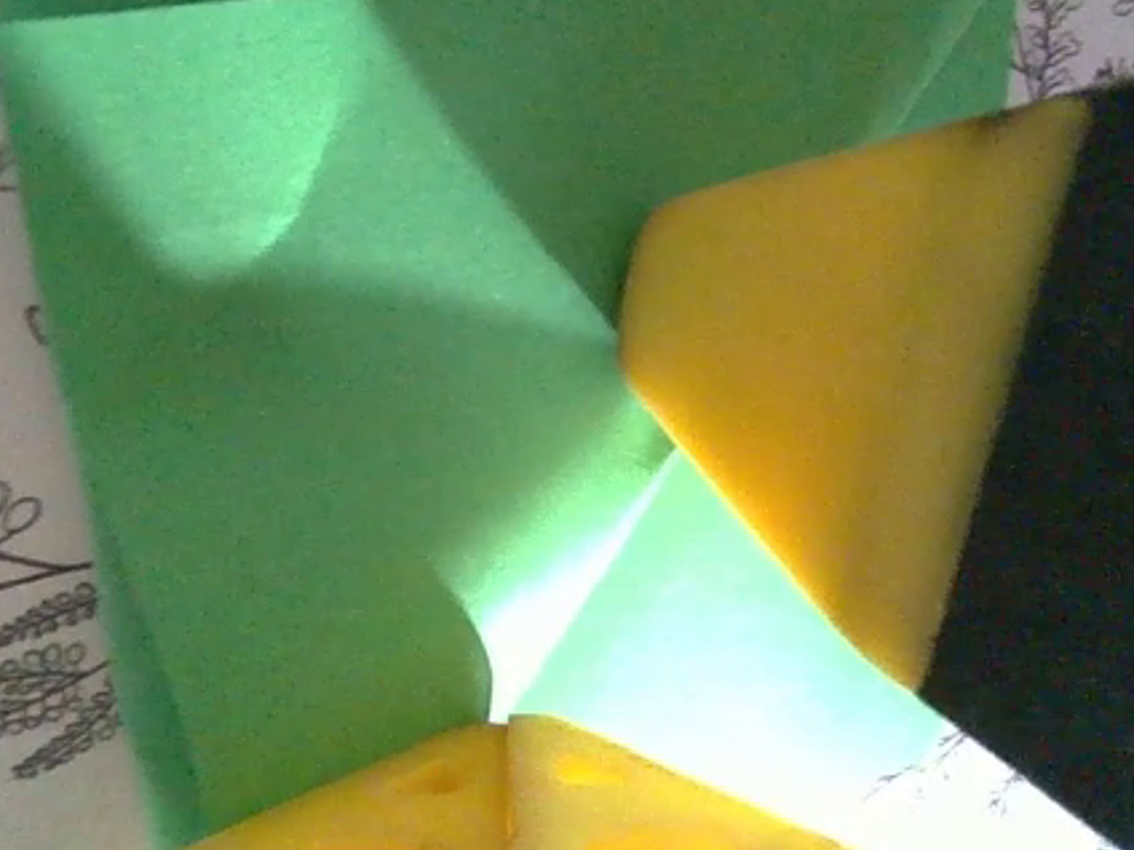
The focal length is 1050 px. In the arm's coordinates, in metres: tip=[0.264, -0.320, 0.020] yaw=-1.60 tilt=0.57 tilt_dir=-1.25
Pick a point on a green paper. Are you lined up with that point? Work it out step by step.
Green paper: pixel (370, 36)
Where the gripper would land: (485, 748)
Offset right in the picture ≈ -0.009 m
Offset up in the picture ≈ 0.063 m
Picture right, in the arm's axes = (cos(yaw), sin(yaw)) = (cos(-1.60), sin(-1.60)) = (-0.029, -1.000)
Picture up, in the arm's axes = (-sin(yaw), cos(yaw)) = (1.000, -0.029)
Move = offset right · picture right + offset up · picture up = -0.009 · (-0.029, -1.000) + 0.063 · (1.000, -0.029) = (0.063, 0.007) m
New position = tip + move = (0.264, -0.320) + (0.063, 0.007) = (0.327, -0.313) m
Length of the move = √(0.063² + 0.007²) = 0.063 m
Lined up (within 0.02 m)? 0.063 ≥ 0.02, so no
